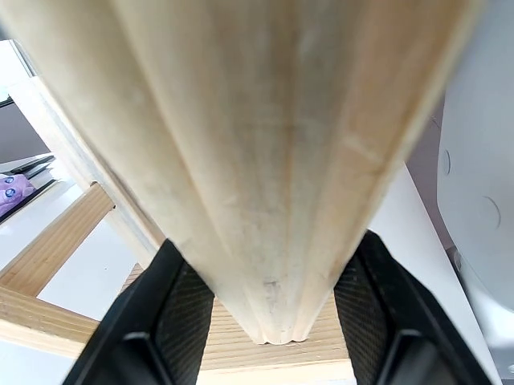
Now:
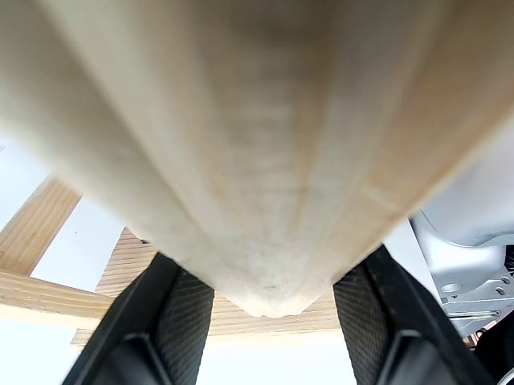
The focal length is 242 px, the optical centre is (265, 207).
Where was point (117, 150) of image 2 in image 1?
moved
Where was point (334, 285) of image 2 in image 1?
on the gripper
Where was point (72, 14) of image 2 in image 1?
out of view
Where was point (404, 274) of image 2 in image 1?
on the gripper
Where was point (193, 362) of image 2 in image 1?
on the gripper
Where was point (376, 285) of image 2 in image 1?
on the gripper
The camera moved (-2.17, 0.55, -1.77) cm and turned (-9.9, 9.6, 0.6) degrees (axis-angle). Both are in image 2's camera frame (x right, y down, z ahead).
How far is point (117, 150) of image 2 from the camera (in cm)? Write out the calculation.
Match in image 1: it moved, so can't triangulate
Estimated depth ≈ 4.7 cm
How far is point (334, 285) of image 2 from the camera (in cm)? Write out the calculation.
Match in image 1: it moves with the camera, so can't triangulate
Estimated depth ≈ 8.3 cm
